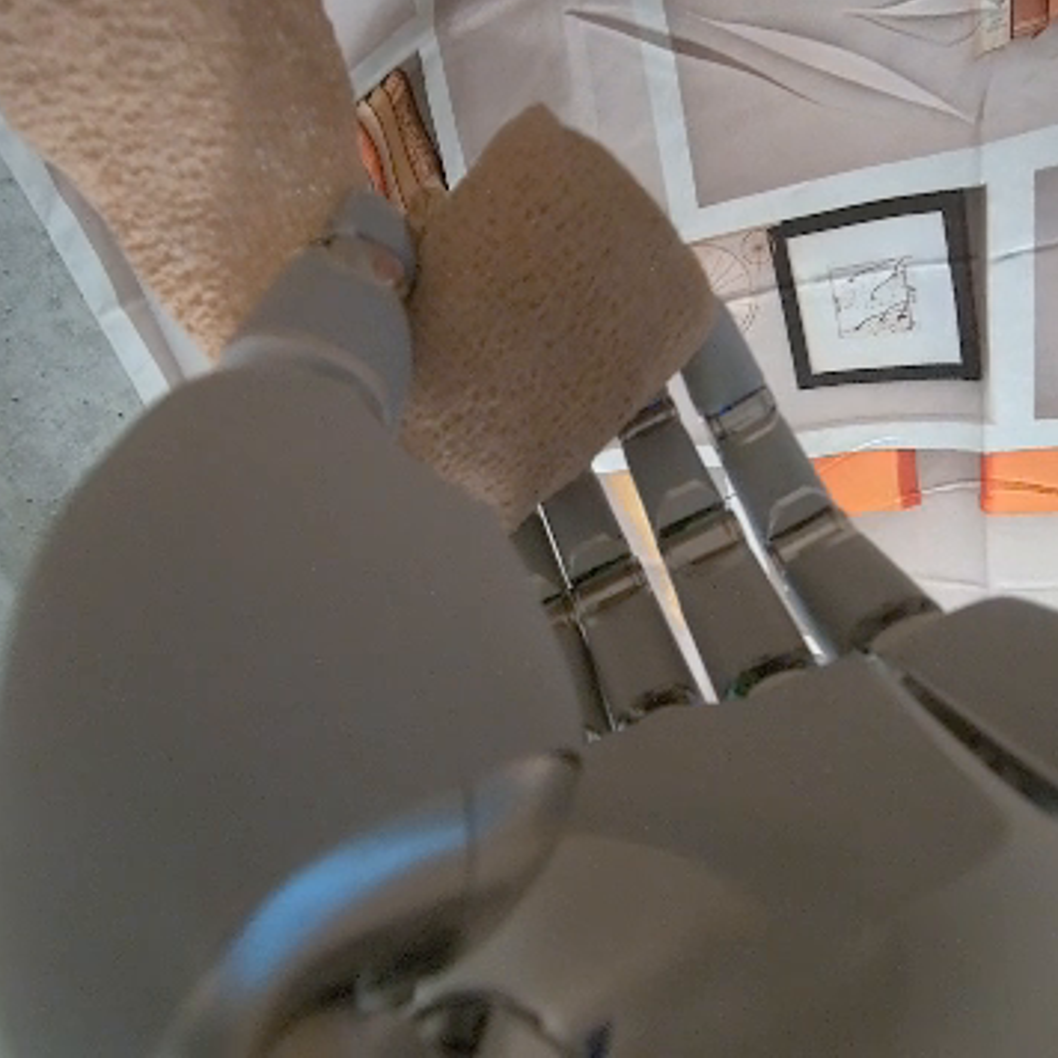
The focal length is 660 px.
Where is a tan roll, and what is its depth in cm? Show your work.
Position in the image: (533, 331)
Endpoints: (424, 220), (633, 414)
Span in the image = sqrt((633 - 424)^2 + (414 - 220)^2) = 285 px
True span ≈ 5.0 cm
Depth = focal length * true span / span in the image = 660 * 5.0 / 285 = 11.6 cm
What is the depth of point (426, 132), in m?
0.46
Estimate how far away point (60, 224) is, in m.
0.73
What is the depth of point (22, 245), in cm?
77.0
